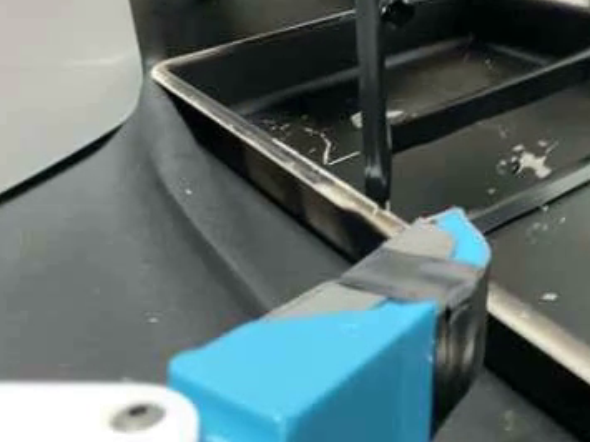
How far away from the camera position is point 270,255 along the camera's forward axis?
0.335m

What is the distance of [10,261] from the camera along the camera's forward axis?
0.357m

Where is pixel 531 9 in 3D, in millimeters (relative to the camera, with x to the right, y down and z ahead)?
(167, -150, 506)

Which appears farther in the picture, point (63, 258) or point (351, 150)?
point (351, 150)

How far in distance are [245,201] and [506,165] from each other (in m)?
0.141

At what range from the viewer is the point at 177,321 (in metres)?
0.308

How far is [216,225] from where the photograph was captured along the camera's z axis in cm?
33.9

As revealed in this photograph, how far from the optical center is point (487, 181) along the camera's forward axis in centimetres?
38.1

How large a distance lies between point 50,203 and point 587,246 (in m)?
0.265

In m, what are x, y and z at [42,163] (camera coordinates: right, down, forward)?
(-0.137, -0.032, 0.420)

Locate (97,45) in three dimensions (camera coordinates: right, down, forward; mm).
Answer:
(-111, -99, 425)

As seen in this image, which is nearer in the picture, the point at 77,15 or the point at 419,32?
the point at 77,15

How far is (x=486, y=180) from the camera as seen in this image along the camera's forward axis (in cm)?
38.1

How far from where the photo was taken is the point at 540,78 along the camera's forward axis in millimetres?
322

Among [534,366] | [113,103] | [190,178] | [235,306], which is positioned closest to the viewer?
[534,366]

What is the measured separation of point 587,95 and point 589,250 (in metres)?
0.172

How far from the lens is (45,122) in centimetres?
41.3

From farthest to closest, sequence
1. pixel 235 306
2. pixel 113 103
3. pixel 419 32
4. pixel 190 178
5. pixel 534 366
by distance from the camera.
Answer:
pixel 419 32 > pixel 113 103 > pixel 190 178 > pixel 235 306 > pixel 534 366

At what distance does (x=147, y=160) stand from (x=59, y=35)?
0.081m

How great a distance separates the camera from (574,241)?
1.075 feet

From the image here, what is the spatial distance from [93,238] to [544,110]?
0.889 feet

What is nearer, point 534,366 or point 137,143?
point 534,366

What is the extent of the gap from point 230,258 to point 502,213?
0.424 feet
